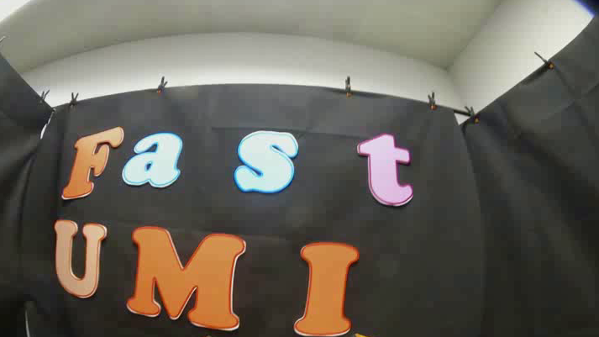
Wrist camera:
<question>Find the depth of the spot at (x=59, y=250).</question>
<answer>About 0.617 m.</answer>
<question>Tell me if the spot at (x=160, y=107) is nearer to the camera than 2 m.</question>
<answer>Yes.</answer>
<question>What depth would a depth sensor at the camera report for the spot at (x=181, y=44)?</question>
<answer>About 1.987 m.</answer>
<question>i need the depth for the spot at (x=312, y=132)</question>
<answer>About 0.922 m.</answer>
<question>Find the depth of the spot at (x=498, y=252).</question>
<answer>About 0.692 m.</answer>
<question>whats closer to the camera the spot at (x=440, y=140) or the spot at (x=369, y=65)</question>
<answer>The spot at (x=440, y=140).</answer>
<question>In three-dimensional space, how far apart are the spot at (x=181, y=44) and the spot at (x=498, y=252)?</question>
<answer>About 2.630 m.</answer>
